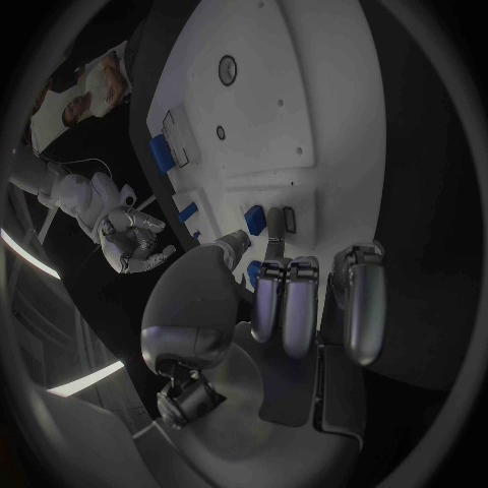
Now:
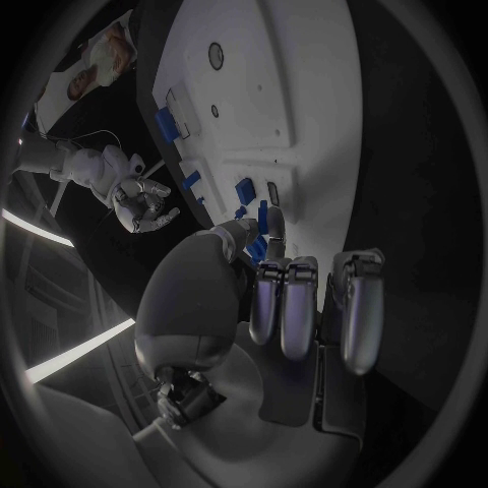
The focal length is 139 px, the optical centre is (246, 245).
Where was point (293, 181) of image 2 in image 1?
[314, 204]
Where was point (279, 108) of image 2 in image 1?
[302, 124]
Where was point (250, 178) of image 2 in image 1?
[261, 205]
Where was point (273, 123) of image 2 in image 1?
[295, 141]
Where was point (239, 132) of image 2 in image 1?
[250, 154]
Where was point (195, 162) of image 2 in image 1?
[192, 193]
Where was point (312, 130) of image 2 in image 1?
[336, 147]
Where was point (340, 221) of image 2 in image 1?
[362, 239]
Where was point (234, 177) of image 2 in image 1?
[240, 206]
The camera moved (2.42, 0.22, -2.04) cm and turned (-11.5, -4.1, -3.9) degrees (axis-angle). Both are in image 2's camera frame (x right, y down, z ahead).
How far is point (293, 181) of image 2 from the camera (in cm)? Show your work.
Same point in image 1: (314, 204)
Lens distortion: too large to triangulate
Depth ≈ 11.3 cm
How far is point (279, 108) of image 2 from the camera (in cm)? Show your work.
Same point in image 1: (302, 124)
Lens distortion: too large to triangulate
Depth ≈ 7.9 cm
